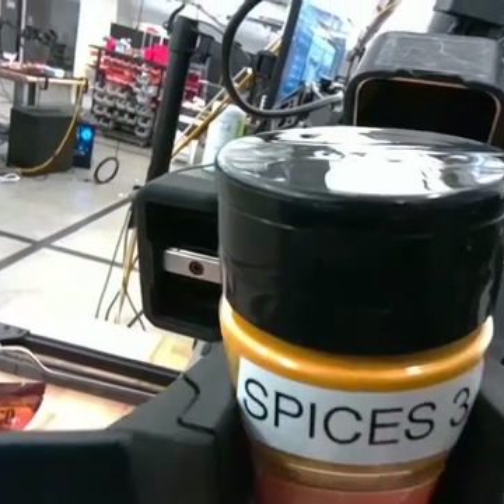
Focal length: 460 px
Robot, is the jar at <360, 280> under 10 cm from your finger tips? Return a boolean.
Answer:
True
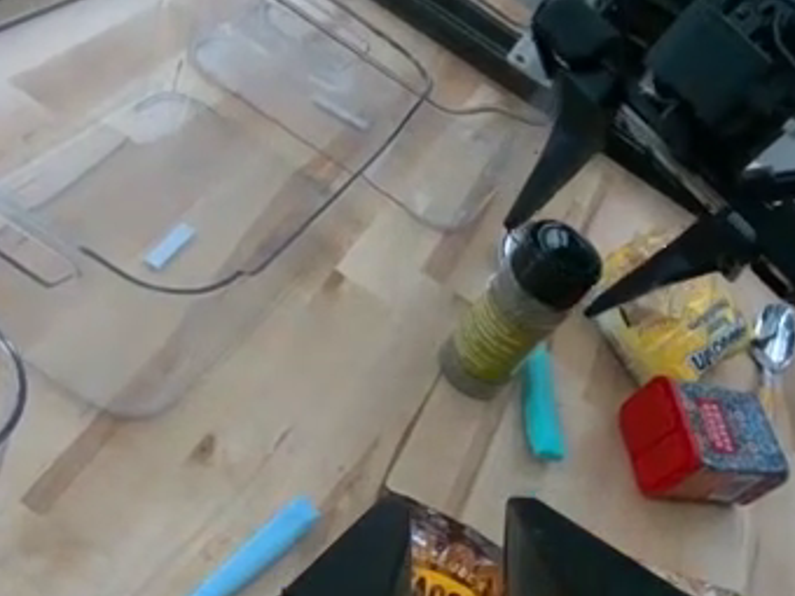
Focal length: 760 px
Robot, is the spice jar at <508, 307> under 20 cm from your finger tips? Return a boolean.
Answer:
False
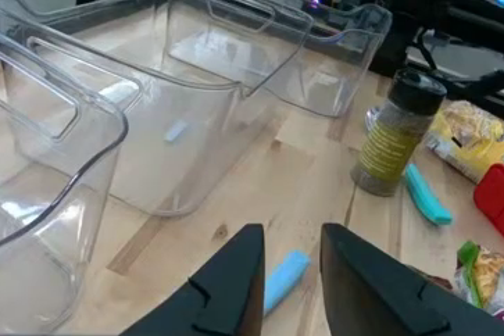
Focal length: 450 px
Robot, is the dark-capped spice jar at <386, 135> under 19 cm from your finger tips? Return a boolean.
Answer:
False
